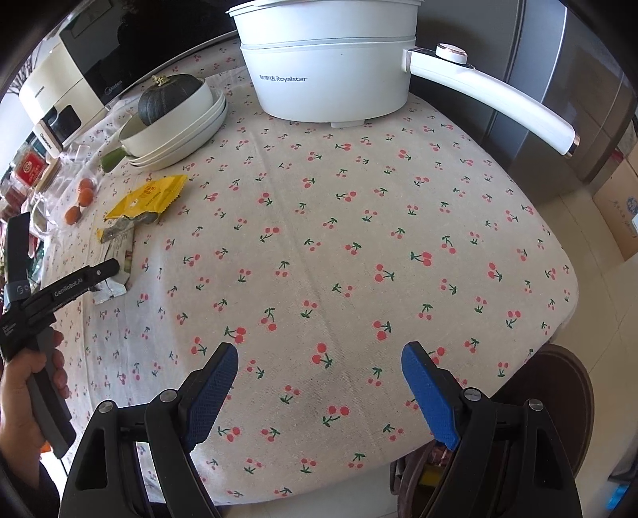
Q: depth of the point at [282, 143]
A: 10.0 in
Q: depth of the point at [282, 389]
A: 6.0 in
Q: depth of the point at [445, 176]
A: 8.3 in
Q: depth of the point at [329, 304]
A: 6.8 in
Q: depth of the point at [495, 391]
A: 5.2 in
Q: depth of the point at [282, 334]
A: 6.6 in
